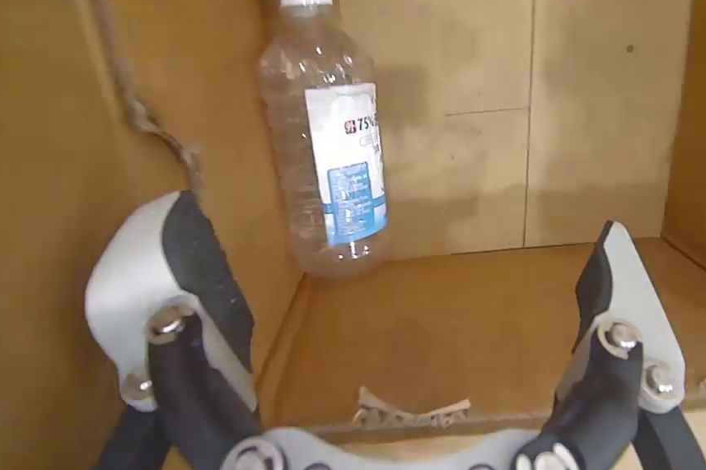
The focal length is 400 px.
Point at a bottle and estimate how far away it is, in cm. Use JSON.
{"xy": [316, 80], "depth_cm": 22.1}
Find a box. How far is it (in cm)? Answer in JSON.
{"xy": [657, 2], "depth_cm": 25.4}
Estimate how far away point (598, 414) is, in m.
0.07
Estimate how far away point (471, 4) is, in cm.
25.4
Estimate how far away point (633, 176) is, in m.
0.30
